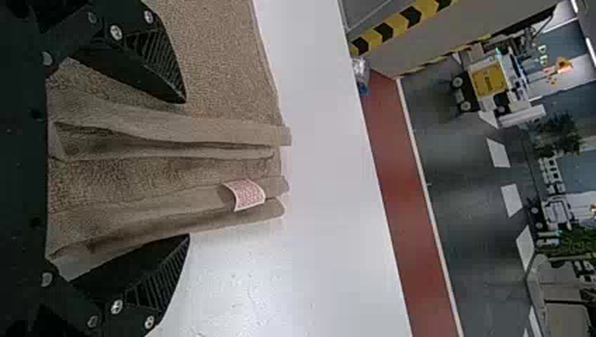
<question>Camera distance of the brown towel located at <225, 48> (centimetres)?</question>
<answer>25.2 centimetres or so.</answer>
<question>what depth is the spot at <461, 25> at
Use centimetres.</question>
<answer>I'd say 205.9 centimetres.</answer>
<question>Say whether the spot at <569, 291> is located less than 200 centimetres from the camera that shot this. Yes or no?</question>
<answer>No.</answer>
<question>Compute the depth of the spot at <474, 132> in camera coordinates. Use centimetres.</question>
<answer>Looks like 511.0 centimetres.</answer>
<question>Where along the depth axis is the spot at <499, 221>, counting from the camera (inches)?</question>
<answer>Its depth is about 188.4 inches.</answer>
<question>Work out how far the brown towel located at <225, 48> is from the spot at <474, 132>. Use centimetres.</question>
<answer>Roughly 570.7 centimetres.</answer>
